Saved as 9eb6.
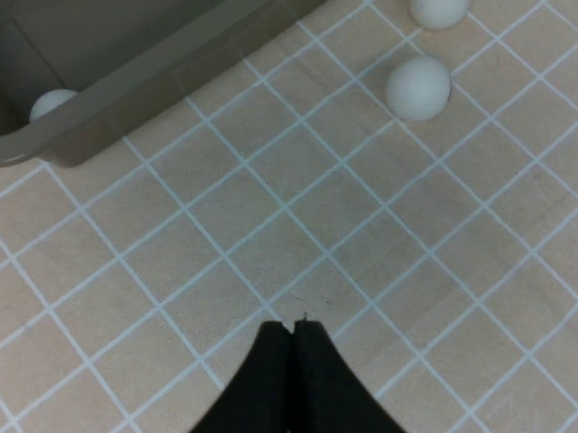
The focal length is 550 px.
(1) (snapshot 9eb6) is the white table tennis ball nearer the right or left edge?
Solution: Right
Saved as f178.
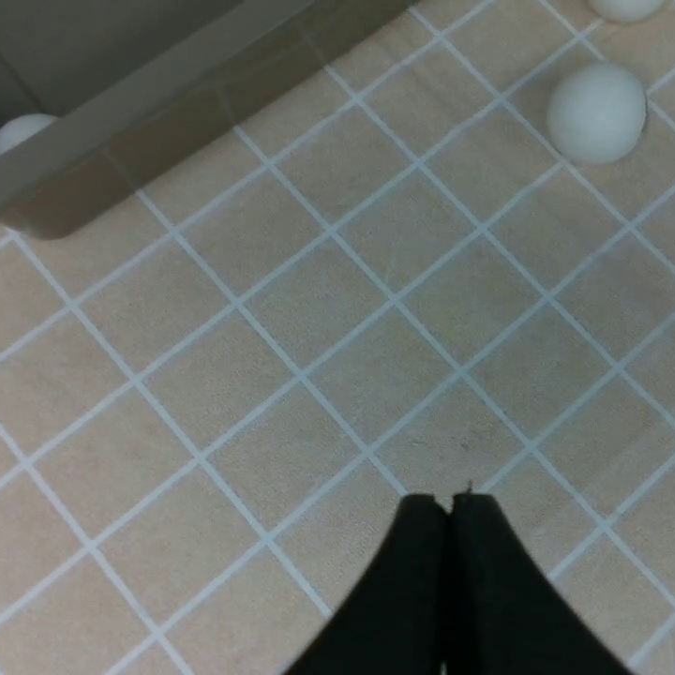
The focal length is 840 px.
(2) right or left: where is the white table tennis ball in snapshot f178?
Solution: Right
